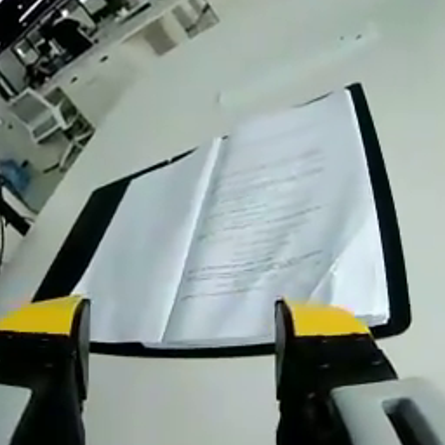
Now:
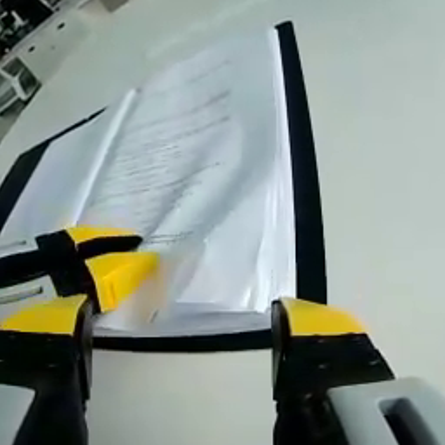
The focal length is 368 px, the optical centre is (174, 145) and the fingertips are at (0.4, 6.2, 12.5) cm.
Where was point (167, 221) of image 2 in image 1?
[281, 252]
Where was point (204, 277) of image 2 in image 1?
[337, 299]
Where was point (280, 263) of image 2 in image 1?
[380, 283]
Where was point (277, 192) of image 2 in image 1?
[371, 231]
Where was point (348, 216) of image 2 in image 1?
[432, 254]
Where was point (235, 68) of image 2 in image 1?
[318, 125]
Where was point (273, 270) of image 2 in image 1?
[376, 288]
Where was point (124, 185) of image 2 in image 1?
[230, 221]
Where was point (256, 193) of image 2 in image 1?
[360, 231]
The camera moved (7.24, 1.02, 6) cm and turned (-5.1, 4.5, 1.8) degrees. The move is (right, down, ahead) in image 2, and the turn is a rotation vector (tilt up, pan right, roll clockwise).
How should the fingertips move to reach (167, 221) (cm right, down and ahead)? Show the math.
Match in image 1: (281, 252)
Lens distortion: too large to triangulate
Depth by eye ≈ 23.8 cm
Right of the camera = (x - centre x) × depth / focal length = (167 - 174) × 23.8 / 368 = -0.5 cm
Down from the camera = (y - centre y) × depth / focal length = (221 - 145) × 23.8 / 368 = 4.9 cm
Offset = (right, down, depth) - fingertips = (-0.5, 4.9, 23.8) - (0.4, 6.2, 12.5) = (-0.9, -1.3, 11.3) cm
Is that point where the fingertips would close? no
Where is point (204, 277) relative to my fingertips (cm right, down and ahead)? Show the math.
Match in image 1: (337, 299)
Lens distortion: too large to triangulate
Depth by eye ≈ 18.4 cm
Right of the camera ≈ 1.5 cm
Down from the camera ≈ 6.9 cm
Offset = (right, down, depth) - fingertips = (1.5, 6.9, 18.4) - (0.4, 6.2, 12.5) = (1.1, 0.7, 5.9) cm
Is that point where the fingertips would close? no
